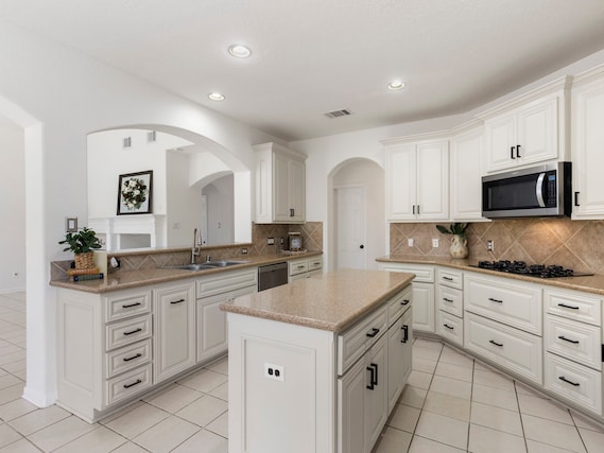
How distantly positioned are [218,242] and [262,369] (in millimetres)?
7109

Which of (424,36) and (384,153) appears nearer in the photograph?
(424,36)

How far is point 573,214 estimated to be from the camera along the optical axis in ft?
8.01

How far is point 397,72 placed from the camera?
2.88 metres

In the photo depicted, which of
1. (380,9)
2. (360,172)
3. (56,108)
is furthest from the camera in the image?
(360,172)

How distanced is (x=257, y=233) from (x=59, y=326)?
2616mm

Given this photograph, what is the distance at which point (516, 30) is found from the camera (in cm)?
224

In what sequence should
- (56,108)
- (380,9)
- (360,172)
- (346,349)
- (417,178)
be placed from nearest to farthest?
(346,349) < (380,9) < (56,108) < (417,178) < (360,172)

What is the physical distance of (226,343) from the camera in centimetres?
326

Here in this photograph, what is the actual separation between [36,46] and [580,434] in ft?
15.0

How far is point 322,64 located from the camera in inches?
108

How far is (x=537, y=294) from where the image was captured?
2.43 m

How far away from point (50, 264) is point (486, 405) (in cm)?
341

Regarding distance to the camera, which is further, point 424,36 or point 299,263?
point 299,263

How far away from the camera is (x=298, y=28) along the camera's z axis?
7.37 feet

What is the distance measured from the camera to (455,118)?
13.0ft

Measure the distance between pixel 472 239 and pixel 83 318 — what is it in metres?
3.95

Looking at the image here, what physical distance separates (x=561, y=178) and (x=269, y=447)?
278cm

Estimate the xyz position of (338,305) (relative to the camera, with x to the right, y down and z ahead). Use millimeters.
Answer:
(188, 406, 1638)

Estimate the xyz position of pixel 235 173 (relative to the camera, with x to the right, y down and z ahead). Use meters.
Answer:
(-0.96, -0.77, 4.62)

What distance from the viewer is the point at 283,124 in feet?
14.5

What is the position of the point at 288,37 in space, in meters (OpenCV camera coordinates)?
(-0.10, -1.40, 2.36)

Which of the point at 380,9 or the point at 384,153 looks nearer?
the point at 380,9
